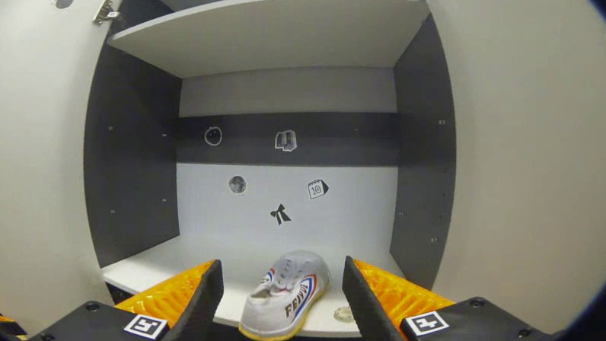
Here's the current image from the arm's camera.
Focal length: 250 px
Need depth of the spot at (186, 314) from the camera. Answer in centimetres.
7.8 centimetres.
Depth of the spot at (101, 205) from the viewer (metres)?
0.284 metres.
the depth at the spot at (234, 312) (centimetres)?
25.5 centimetres.
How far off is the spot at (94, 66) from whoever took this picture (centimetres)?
23.5 centimetres.
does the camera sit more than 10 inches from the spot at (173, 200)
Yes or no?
Yes.
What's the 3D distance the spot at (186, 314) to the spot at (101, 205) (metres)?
0.337 metres.
